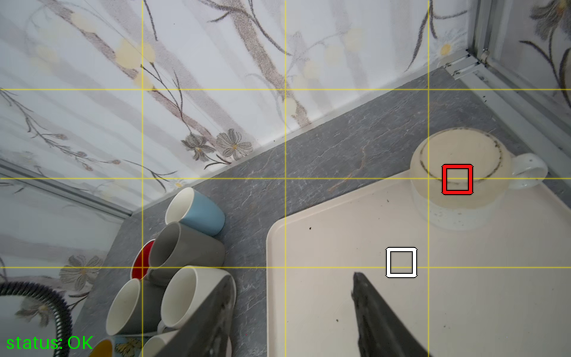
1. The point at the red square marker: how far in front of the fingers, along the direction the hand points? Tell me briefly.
The point at the red square marker: 0.11 meters.
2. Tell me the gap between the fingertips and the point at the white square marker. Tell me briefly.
My estimate: 0.23 meters.
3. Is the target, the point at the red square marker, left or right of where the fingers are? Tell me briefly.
Should be right.
